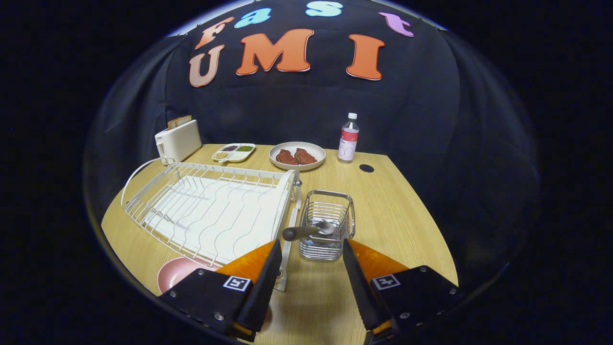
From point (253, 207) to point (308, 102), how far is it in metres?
0.50

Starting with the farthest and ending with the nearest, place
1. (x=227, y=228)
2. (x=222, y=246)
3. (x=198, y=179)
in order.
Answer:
1. (x=198, y=179)
2. (x=227, y=228)
3. (x=222, y=246)

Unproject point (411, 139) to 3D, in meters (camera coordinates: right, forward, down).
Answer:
(0.465, 0.596, -0.209)

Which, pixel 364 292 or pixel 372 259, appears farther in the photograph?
pixel 372 259

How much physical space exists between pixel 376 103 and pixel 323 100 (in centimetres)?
21.9

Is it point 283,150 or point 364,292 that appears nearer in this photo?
point 364,292

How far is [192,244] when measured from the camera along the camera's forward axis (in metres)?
0.21

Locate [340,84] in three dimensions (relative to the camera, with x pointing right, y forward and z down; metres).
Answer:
(0.114, 0.497, -0.421)

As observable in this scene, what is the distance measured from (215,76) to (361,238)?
914 mm

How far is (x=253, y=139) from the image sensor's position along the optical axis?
0.68 m

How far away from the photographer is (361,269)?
0.283 ft

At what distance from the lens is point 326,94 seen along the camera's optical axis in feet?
1.74

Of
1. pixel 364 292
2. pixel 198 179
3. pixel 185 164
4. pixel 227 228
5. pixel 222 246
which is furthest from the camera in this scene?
pixel 198 179

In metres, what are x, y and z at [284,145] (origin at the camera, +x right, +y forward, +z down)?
(-0.098, 0.566, -0.142)

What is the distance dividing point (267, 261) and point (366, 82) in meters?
0.68

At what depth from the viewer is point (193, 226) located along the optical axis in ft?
0.78

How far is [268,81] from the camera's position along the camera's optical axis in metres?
0.51

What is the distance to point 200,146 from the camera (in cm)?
57.6

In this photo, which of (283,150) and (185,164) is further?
(283,150)

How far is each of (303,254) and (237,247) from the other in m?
0.12

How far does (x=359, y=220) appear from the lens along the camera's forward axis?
0.30 meters

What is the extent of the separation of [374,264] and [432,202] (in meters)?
0.94

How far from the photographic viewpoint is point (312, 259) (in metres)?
0.21
